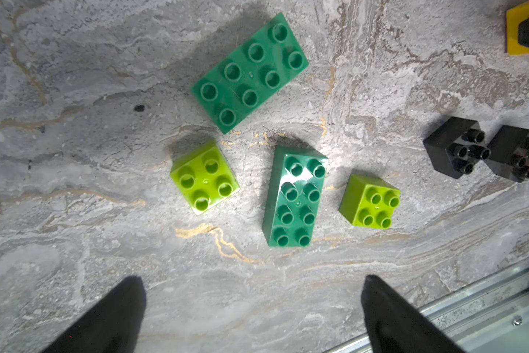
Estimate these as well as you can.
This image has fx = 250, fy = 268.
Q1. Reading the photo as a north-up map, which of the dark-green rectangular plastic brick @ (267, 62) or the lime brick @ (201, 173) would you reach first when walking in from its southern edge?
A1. the lime brick

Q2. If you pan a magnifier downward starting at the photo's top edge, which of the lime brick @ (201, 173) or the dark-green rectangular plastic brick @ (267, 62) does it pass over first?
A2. the dark-green rectangular plastic brick

